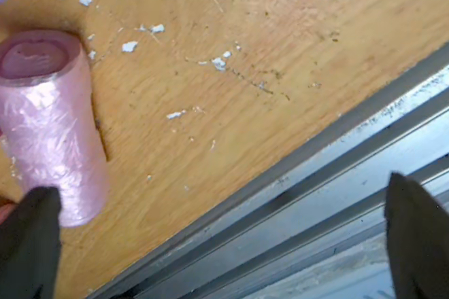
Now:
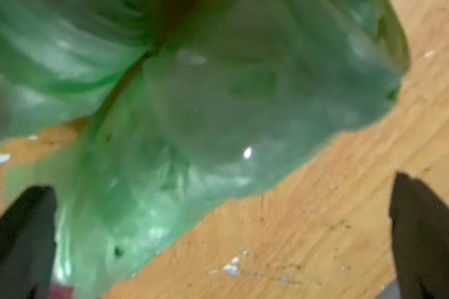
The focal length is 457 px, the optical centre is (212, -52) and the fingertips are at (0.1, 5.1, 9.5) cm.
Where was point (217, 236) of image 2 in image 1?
[221, 23]
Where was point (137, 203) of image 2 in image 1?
out of view
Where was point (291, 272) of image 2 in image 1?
[269, 79]
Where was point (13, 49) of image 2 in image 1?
out of view
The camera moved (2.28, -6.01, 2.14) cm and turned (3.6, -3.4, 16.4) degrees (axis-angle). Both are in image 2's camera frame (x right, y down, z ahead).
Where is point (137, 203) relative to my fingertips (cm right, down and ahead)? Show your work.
In image 1: out of view, so can't triangulate
Depth ≈ 9.4 cm
Right of the camera ≈ -1.5 cm
Down from the camera ≈ 4.9 cm
From the fingertips = (right, down, depth) - fingertips = (-1.5, 4.9, 9.4) - (0.1, 5.1, 9.5) = (-1.6, -0.2, -0.1) cm
Between the fingers? yes
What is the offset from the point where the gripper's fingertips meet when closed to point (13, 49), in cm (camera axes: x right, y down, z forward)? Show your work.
In image 1: out of view, so can't triangulate
Depth ≈ 7.7 cm
Right of the camera = (x - centre x) × depth / focal length = (13 - 212) × 7.7 / 457 = -3.4 cm
Down from the camera = (y - centre y) × depth / focal length = (49 - (-52)) × 7.7 / 457 = 1.7 cm
From the fingertips = (right, down, depth) - fingertips = (-3.4, 1.7, 7.7) - (0.1, 5.1, 9.5) = (-3.5, -3.4, -1.8) cm
Between the fingers? no
